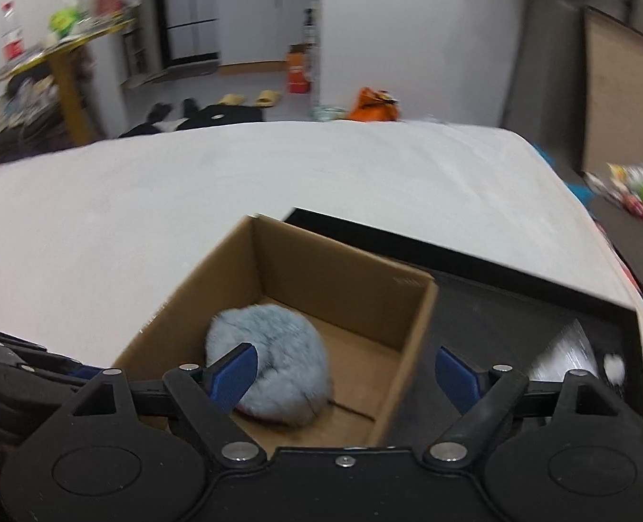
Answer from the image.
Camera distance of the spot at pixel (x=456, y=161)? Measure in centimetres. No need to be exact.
about 55 cm
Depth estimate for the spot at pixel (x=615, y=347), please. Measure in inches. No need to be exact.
about 11 in
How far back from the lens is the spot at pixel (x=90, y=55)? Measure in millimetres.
about 1179 mm
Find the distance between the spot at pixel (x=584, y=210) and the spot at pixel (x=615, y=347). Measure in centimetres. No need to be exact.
about 25 cm
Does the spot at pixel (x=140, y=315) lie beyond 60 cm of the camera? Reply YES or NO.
NO
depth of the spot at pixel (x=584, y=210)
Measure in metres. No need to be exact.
about 0.44 m
